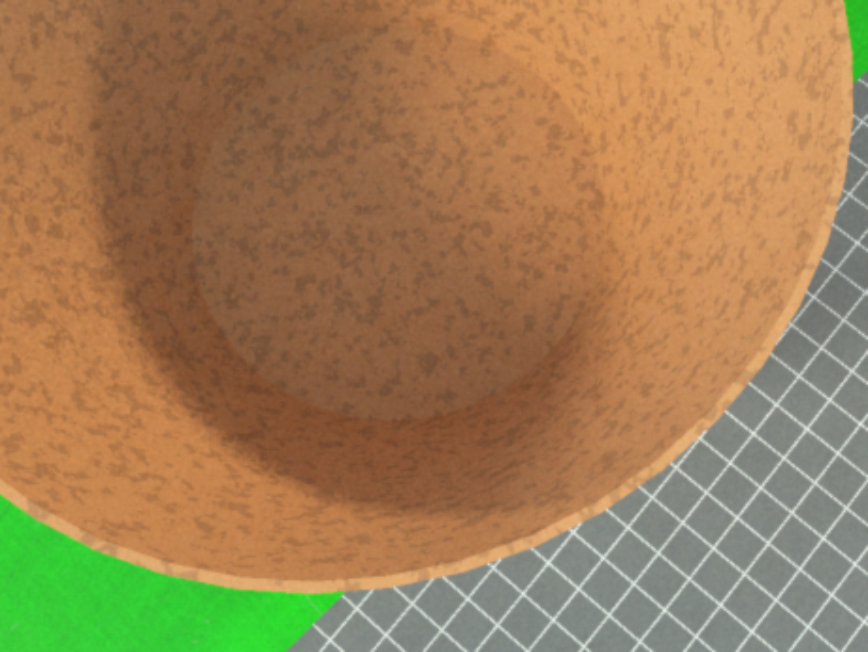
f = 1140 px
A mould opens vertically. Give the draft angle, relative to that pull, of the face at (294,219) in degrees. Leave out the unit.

90

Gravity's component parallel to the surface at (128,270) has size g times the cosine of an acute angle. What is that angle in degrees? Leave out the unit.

27

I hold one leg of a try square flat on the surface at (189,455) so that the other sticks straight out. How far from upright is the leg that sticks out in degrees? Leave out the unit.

64

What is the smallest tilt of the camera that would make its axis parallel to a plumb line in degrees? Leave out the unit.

15

